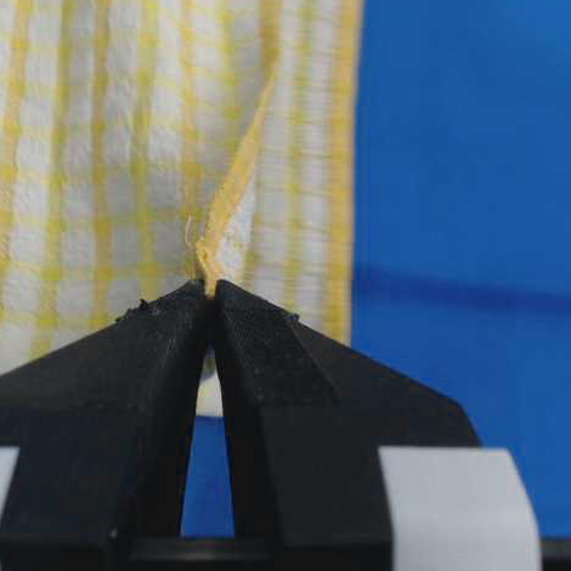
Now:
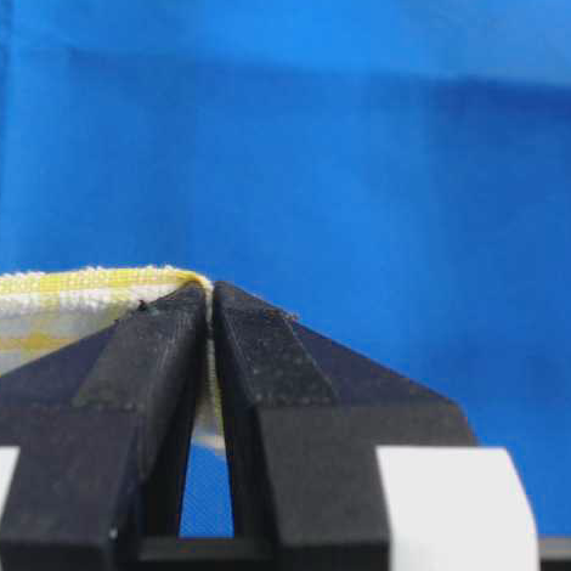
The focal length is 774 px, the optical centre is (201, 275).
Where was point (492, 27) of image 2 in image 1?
out of view
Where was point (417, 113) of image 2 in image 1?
out of view
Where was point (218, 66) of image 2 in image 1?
out of view
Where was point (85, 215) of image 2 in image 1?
out of view
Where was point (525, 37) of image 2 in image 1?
out of view
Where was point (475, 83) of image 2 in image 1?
out of view
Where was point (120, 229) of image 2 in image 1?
out of view
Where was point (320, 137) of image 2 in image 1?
out of view
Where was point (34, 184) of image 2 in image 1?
out of view
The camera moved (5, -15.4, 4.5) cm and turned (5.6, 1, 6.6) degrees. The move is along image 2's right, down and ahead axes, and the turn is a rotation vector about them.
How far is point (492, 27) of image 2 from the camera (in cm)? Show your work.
Match in image 1: out of view, so can't triangulate
Depth by eye ≈ 35.0 cm
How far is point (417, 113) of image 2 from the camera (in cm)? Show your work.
Match in image 1: out of view, so can't triangulate
Depth by eye ≈ 32.2 cm
